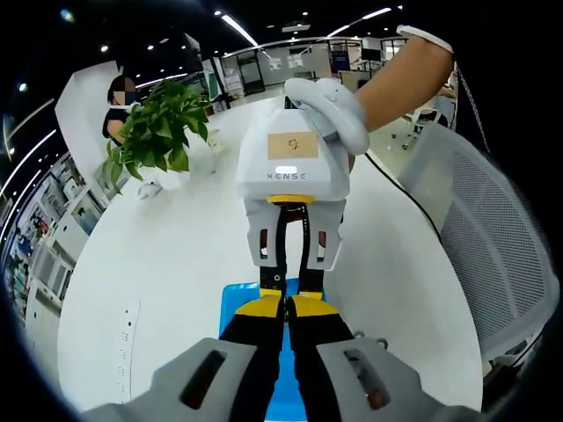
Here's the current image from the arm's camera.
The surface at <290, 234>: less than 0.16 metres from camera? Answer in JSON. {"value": false}
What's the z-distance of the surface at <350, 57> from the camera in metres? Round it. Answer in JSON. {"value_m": 3.78}
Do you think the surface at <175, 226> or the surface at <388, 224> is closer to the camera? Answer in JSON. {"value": "surface at <388, 224>"}
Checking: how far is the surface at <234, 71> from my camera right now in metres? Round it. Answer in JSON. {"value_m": 4.39}
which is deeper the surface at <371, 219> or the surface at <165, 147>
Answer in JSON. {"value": "surface at <165, 147>"}
